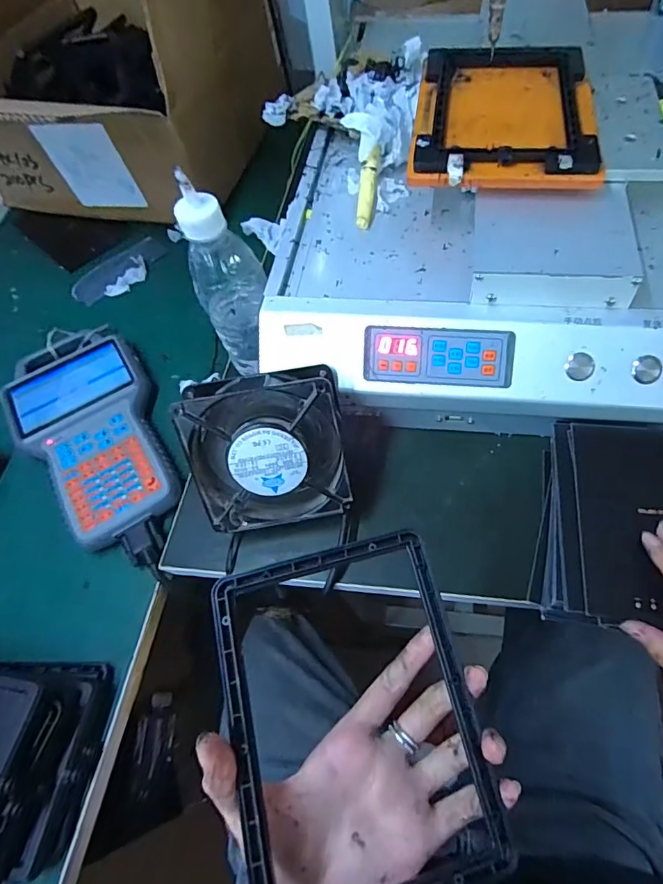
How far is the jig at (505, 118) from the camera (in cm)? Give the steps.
Opposite edges: (414, 118), (596, 118)
Physical size ≈ 15.7 cm
Apparent size = 596 - 414 = 182 px
Focal length ≈ 470 px
Depth = focal length · physical size / apparent size = 470 · 15.7 / 182 = 40.5 cm
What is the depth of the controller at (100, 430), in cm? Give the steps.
Opposite edges: (42, 349), (142, 522)
Physical size ≈ 20.0 cm
Apparent size = √((142 - 42)² + (522 - 349)²) = 200 px
Depth = focal length · physical size / apparent size = 470 · 20.0 / 200 = 47.0 cm
